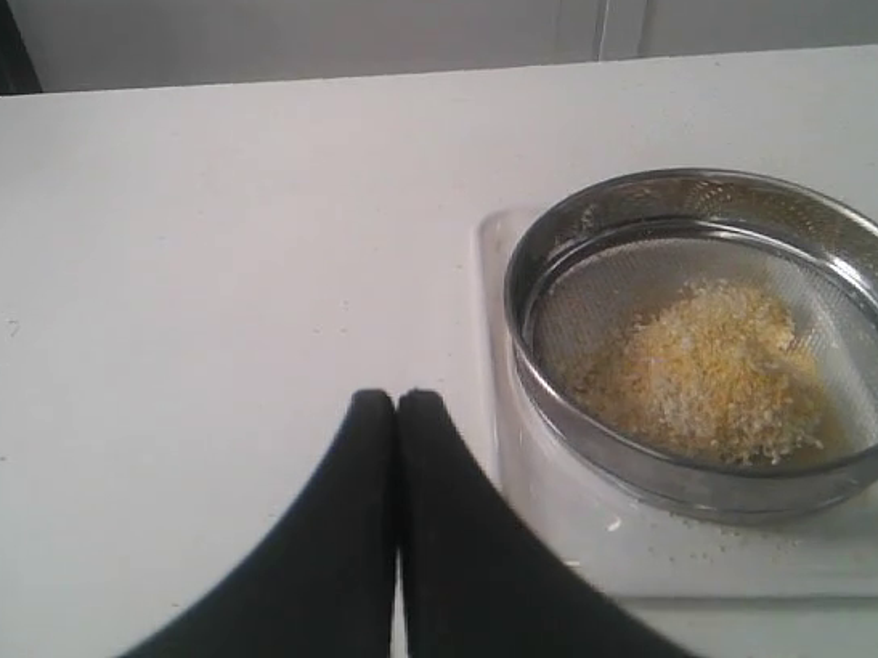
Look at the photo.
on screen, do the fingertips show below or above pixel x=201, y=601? above
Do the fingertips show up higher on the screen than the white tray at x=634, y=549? yes
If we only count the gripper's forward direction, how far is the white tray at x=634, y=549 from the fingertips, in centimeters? 18.4 centimeters
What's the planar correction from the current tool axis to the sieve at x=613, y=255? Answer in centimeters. 14.2 centimeters to the right; 11.3 centimeters down
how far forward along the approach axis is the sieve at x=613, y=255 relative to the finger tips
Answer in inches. 14.1 inches
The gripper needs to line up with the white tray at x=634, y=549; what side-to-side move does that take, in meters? 0.110 meters to the right
